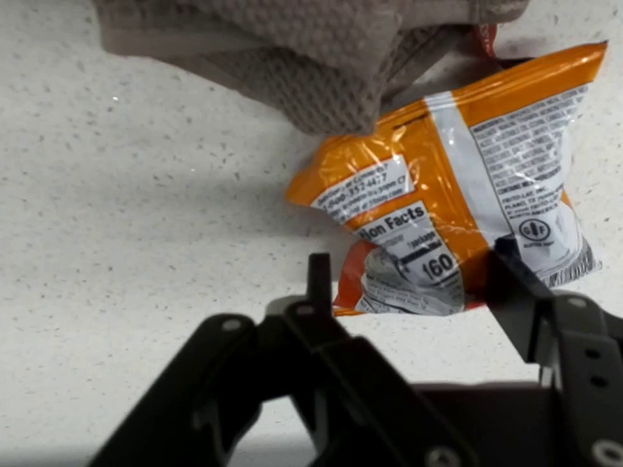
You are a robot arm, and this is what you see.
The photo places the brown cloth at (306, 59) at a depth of 13 cm.
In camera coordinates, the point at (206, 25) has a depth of 12 cm.
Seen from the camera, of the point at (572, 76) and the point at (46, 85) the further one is the point at (46, 85).
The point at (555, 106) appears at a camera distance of 15 cm.
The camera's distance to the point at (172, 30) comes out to 12 cm.
